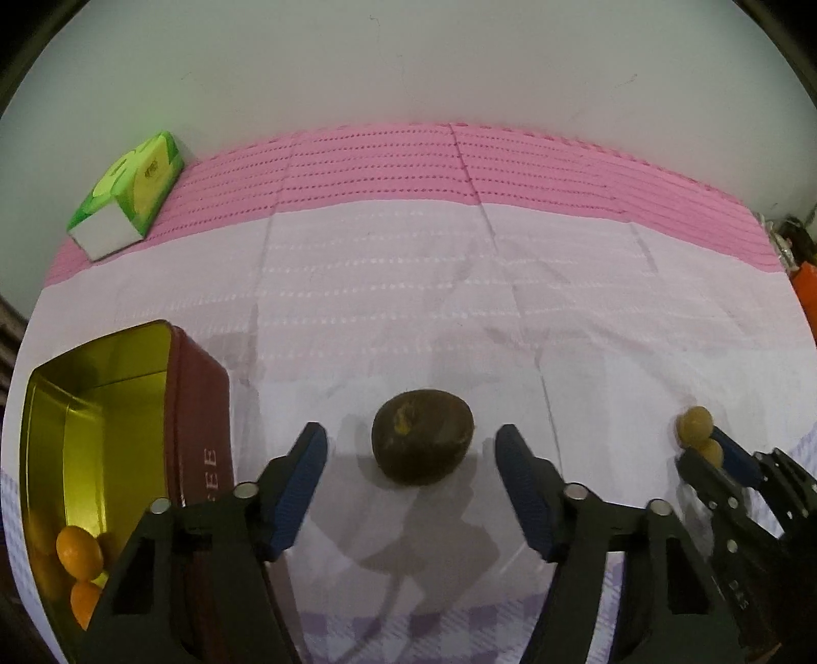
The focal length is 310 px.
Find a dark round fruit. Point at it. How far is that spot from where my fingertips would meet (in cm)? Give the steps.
Where the fingertips would meet: at (408, 427), depth ~ 13.1 cm
Dark round fruit: at (421, 429), depth ~ 11.2 cm
Ahead = object depth - fingertip depth = 11.2 - 13.1 = -1.9 cm
Right of the fingertips ~ 0.5 cm
Down from the fingertips ~ -0.4 cm
Straight-line distance = sqrt(ahead**2 + right**2 + down**2) = sqrt((-1.9)**2 + 0.5**2 + (-0.4)**2) = 2.0 cm
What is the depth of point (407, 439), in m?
0.112
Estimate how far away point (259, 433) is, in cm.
13.7
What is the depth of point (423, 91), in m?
0.242
